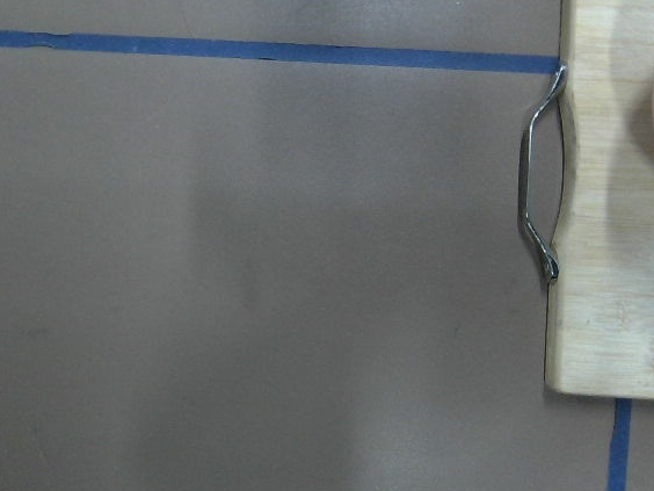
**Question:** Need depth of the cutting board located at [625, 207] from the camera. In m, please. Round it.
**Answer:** 0.29 m.

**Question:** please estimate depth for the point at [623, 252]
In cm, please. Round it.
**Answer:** 28 cm.

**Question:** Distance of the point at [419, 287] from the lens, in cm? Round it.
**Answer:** 30 cm.

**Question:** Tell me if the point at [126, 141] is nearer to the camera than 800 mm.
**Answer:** Yes.

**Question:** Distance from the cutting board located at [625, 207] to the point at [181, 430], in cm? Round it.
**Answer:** 27 cm.

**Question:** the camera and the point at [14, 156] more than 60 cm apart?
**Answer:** No.

